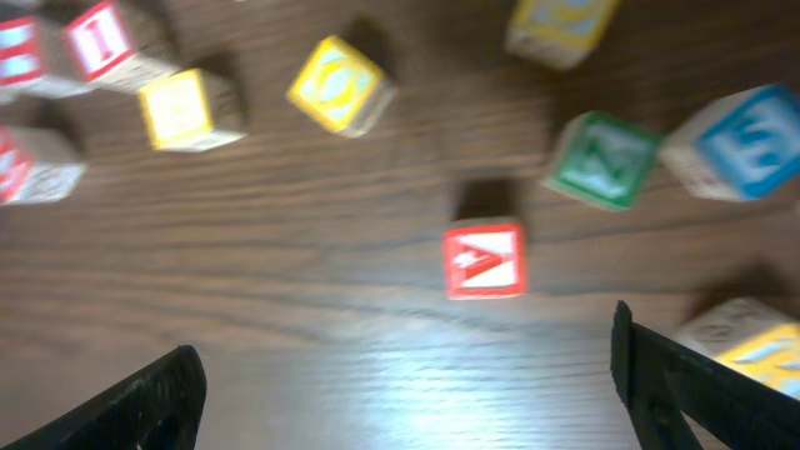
Estimate the left/right move needed to align the gripper with the block at pixel (484, 260). (Unit: centimetres) -> Right by 3.6 cm.
depth from camera for the block at pixel (484, 260)
(Unit: centimetres) -> 16.6 cm.
